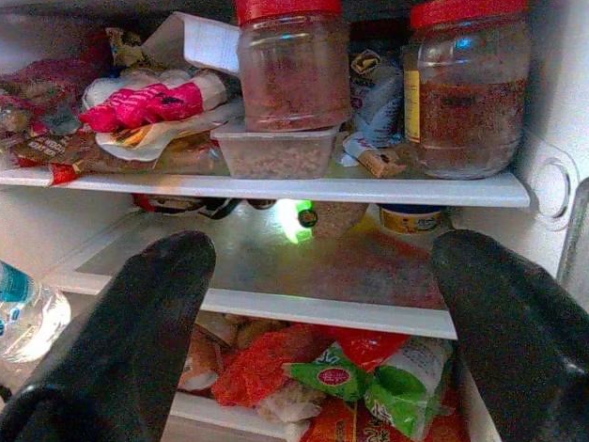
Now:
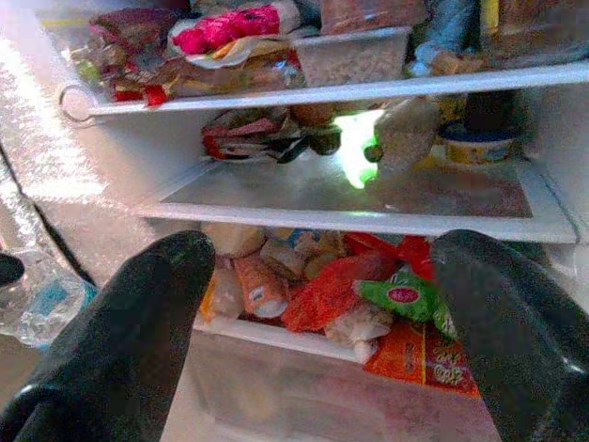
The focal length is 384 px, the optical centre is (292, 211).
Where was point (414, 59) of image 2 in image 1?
[342, 150]
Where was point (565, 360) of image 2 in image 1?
on the gripper
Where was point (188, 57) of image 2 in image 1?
[98, 137]
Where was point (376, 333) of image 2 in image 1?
[306, 414]
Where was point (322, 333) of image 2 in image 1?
[253, 409]
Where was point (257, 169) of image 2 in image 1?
[190, 224]
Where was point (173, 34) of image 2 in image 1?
[88, 95]
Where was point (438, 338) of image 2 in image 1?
[369, 416]
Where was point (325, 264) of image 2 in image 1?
[257, 334]
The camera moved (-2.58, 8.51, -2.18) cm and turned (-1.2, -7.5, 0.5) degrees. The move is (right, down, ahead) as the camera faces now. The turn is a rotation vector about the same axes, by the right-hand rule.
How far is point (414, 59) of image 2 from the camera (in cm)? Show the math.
Match in image 1: (342, 150)
Lens distortion: small
Without the rotation = (342, 150) rotated by (1.2, 7.5, -0.5) degrees = (394, 139)
Disparity in y = 139 - 59 = 80 px
Pixels from centre = 139 - 211 = -72 px
Depth = (focal length * move down - pixels from centre * move ahead) / disparity = (384 * 8.51 - (-72) * (-2.18)) / 80 = (3267.84 - 156.96) / 80 = 3110.88 / 80 = 38.9 cm
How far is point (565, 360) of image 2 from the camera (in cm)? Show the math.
Match in image 1: it moves with the camera, so can't triangulate
Estimated depth ~ 5.7 cm
